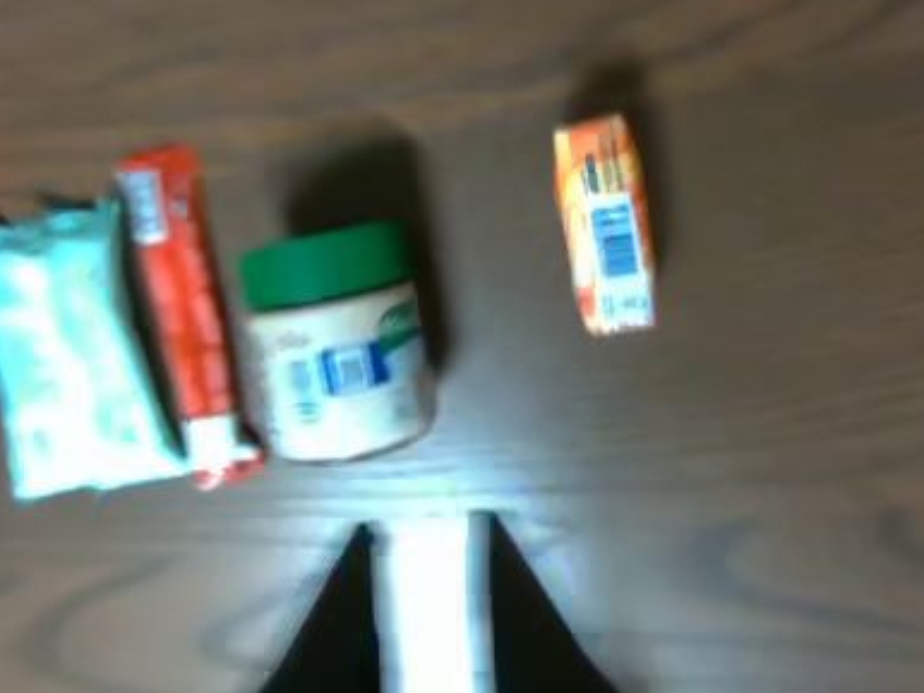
grip width for the small orange box - 2.8 centimeters
longest side of the small orange box - 7.3 centimeters
the slim red stick packet at 159,173 vs the small orange box closest - the small orange box
the jar est. width - 6.3 centimeters
closer: the jar or the pale mint packet at 42,264 - the jar
real distance the slim red stick packet at 159,173 to the pale mint packet at 42,264 - 6.5 centimeters
